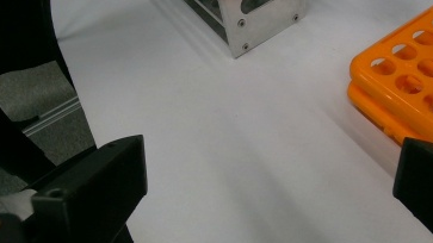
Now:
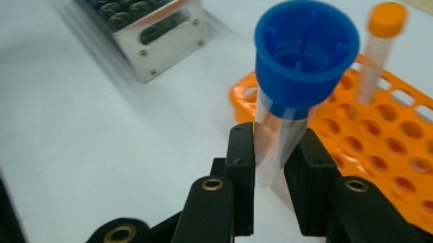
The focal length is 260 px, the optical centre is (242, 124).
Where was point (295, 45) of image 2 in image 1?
moved
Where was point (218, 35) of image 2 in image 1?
[313, 10]
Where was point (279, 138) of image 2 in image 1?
moved
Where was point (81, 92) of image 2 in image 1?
[169, 65]
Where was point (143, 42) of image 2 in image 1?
[243, 10]
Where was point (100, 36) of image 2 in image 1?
[186, 11]
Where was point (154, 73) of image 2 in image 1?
[246, 47]
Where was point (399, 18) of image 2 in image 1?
out of view
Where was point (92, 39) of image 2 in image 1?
[177, 15]
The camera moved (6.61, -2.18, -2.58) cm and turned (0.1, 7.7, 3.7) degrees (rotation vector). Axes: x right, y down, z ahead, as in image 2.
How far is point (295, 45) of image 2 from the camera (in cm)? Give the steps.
In image 1: it moved, so can't triangulate
Depth ≈ 5.4 cm
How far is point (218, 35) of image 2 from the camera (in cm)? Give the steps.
In image 1: (313, 10)
Lens distortion: small
Corrected for the turn = (313, 10) rotated by (-0.1, -7.7, -3.7) degrees = (269, 10)
Parallax in x = 269 - 218 = 51 px
Pixels from centre = 269 - 242 = 27 px
Depth = (focal length * move right - pixels from centre * move ahead) / parallax = (260 * 6.61 - 27 * (-2.58)) / 51 = (1718.6 - (-69.66)) / 51 = 1788.26 / 51 = 35.1 cm
